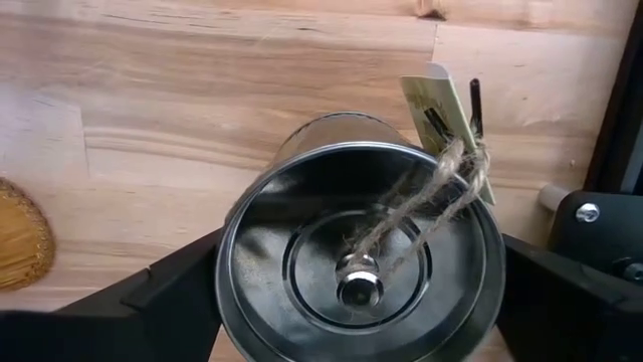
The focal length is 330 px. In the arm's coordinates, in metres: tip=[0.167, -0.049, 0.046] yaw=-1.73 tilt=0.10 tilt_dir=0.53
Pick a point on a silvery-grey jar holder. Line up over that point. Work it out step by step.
Silvery-grey jar holder: at (363, 262)
Where the gripper would land: (359, 237)
Error right in the image ≈ 0.000 m
Error up in the image ≈ 0.006 m, ignoring height (the point only appears below the landing spot because of the viewpoint)
Image right, in the arm's axes = (cos(yaw), sin(yaw)) = (cos(-1.73), sin(-1.73)) = (-0.159, -0.987)
Image up, in the arm's axes = (-sin(yaw), cos(yaw)) = (0.987, -0.159)
Move = error right · image right + error up · image up = 0.000 · (-0.159, -0.987) + 0.006 · (0.987, -0.159) = (0.006, -0.001) m
Target = tip + move = (0.167, -0.049) + (0.006, -0.001) = (0.173, -0.050) m
Length of the move = √(0.006² + (-0.001)²) = 0.006 m
Lined up to begin with (within 0.02 m)? 0.006 < 0.02, so yes
